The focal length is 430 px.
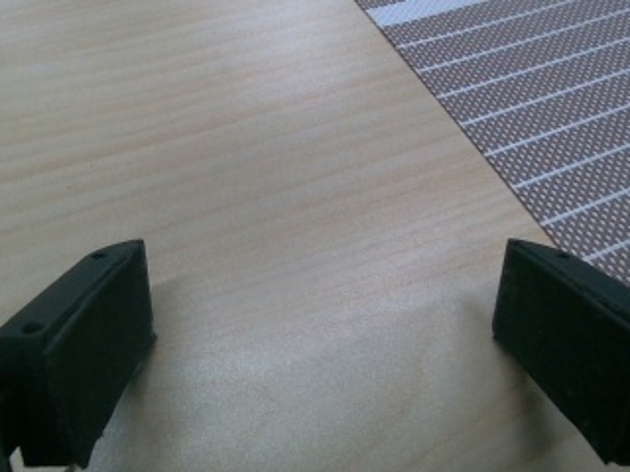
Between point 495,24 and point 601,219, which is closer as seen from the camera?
point 601,219

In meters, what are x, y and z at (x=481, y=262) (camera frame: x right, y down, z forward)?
(0.043, 0.007, 0.114)

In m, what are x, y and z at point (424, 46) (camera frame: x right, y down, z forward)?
(0.038, -0.067, 0.153)

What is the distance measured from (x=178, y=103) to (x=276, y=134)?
0.03 m

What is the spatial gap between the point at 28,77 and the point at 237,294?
0.350 feet

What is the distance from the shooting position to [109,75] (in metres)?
0.14

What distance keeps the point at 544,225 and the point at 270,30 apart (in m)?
0.11

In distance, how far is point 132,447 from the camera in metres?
0.09

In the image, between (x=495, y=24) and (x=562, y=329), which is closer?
(x=562, y=329)

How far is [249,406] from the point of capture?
0.303ft

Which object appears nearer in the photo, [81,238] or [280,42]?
[81,238]

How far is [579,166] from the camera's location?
0.13m

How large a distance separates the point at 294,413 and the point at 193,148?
79 millimetres

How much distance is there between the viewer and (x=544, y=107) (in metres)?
0.14

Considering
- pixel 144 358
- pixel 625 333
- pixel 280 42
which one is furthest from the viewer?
pixel 280 42

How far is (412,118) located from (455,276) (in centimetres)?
5.4

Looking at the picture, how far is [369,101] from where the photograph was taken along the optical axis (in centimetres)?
13.9

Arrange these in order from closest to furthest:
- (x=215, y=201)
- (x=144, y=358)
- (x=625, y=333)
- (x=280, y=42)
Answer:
(x=625, y=333) → (x=144, y=358) → (x=215, y=201) → (x=280, y=42)

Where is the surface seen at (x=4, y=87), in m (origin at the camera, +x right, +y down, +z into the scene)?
(-0.103, -0.049, 0.133)

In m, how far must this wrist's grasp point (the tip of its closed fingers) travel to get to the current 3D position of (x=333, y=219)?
0.01

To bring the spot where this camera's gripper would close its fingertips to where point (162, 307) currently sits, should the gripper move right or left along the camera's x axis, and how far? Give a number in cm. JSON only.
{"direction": "left", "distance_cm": 3.8}

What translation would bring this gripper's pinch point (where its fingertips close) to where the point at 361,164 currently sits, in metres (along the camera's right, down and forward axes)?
(0.013, -0.028, 0.012)

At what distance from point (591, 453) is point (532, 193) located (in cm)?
6.6

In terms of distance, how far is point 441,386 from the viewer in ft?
0.32

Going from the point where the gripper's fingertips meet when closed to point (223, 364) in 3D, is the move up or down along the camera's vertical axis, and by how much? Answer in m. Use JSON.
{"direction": "down", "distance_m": 0.022}

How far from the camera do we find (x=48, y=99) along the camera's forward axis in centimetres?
13.1

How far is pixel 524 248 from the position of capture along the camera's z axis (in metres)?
0.08
